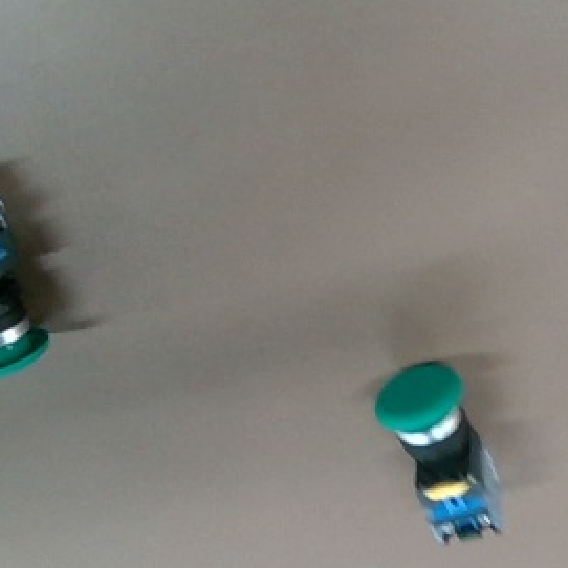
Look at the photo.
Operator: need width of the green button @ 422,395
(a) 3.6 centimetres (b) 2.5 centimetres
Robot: (a) 3.6 centimetres
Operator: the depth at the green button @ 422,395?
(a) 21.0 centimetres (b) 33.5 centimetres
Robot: (b) 33.5 centimetres
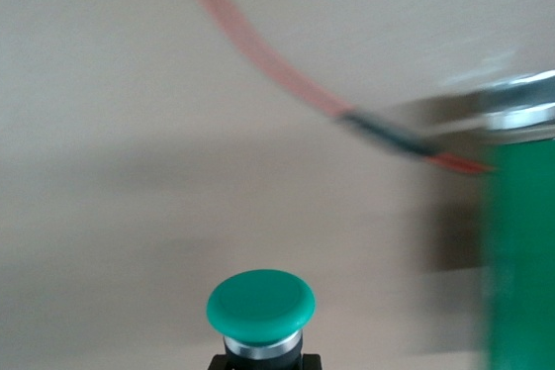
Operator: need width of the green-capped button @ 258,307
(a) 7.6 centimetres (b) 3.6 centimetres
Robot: (b) 3.6 centimetres
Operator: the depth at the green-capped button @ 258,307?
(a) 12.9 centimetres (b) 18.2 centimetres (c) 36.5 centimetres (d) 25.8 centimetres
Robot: (a) 12.9 centimetres
